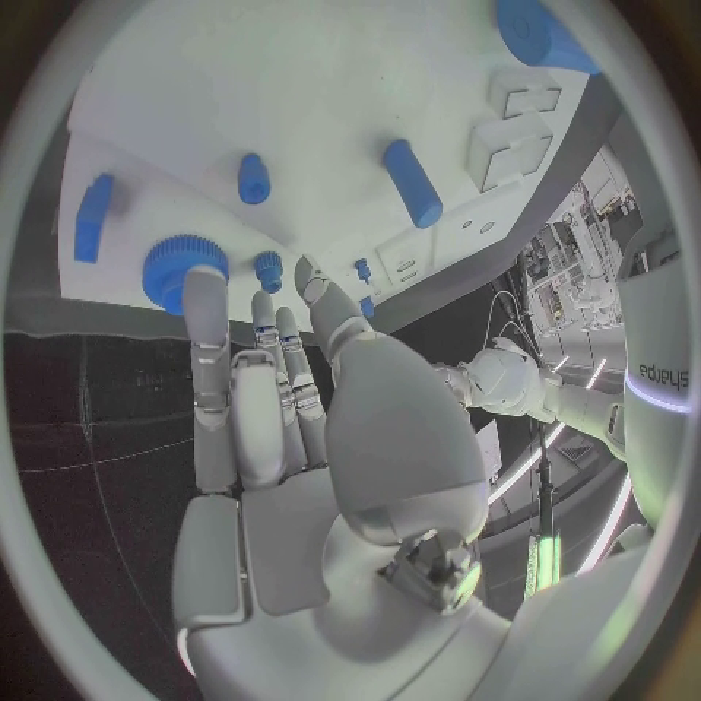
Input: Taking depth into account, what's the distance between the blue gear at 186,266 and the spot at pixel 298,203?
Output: Roughly 75mm.
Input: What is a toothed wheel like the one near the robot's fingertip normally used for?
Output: Transmitting rotation between parts
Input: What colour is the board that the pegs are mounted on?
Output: The board is white.
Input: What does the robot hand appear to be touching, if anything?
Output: One of its fingers appears to be touching the large gear on the board.
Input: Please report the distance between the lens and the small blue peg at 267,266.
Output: Roughly 135mm.
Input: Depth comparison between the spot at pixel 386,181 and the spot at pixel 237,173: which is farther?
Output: The spot at pixel 386,181.
